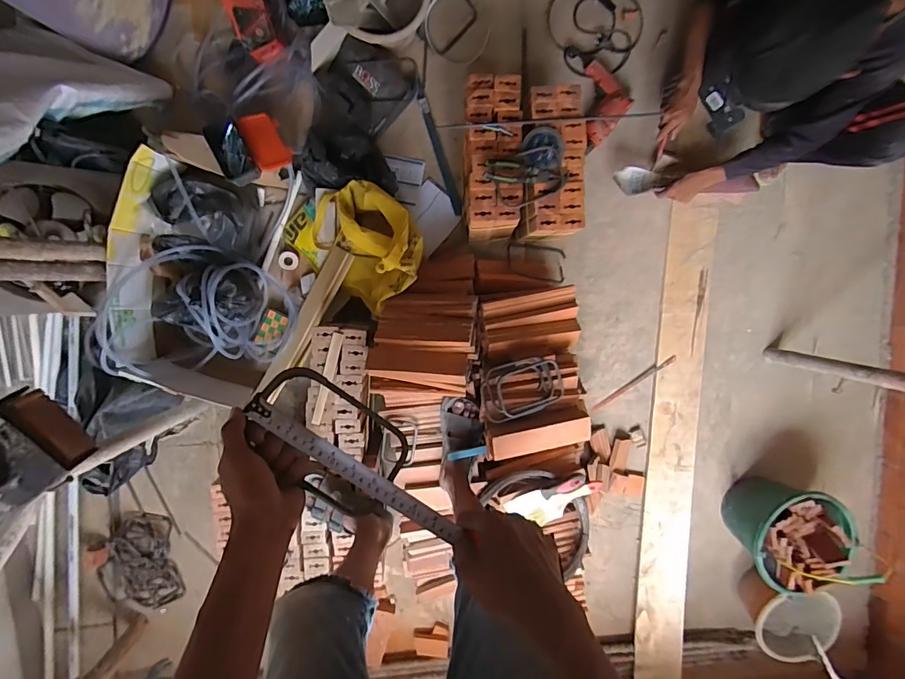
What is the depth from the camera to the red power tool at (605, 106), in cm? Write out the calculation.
Edge pixels: (594, 60), (597, 147)
Real size parallel to the image plane ~ 24.3 cm
Size in the image = sqrt((597 - 594)**2 + (147 - 60)**2) = 87 px
Focal length ~ 440 px
Distance = focal length * real size / size in the image = 440 * 24.3 / 87 = 122.9 cm
